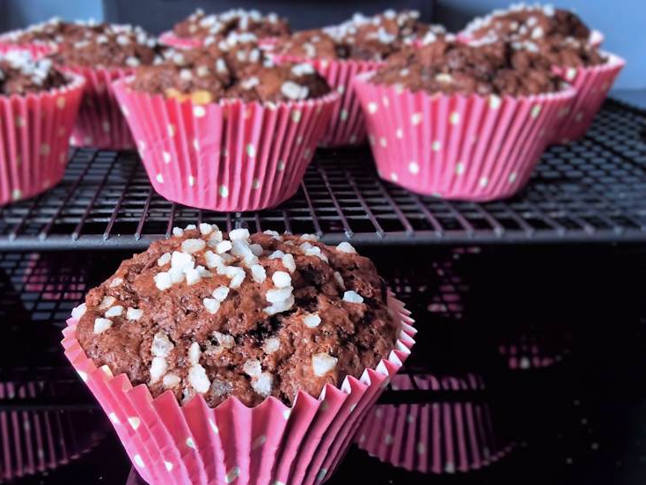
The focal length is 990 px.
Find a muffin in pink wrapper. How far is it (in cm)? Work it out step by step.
Pixel: (234, 372)
Opposite edges: (84, 378), (414, 341)
Size in the image = √((414 - 84)² + (378 - 341)²) = 332 px
Actual size ≈ 7.1 cm
Distance = focal length × actual size / size in the image = 990 × 7.1 / 332 = 21.2 cm
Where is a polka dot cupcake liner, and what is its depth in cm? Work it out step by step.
Pixel: (237, 432)
Opposite edges: (118, 435), (356, 427)
Size in the image = √((356 - 118)² + (435 - 427)²) = 238 px
Actual size ≈ 5.1 cm
Distance = focal length × actual size / size in the image = 990 × 5.1 / 238 = 21.2 cm
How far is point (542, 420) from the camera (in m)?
0.265
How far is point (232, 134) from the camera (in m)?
0.276
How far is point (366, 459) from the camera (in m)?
0.247
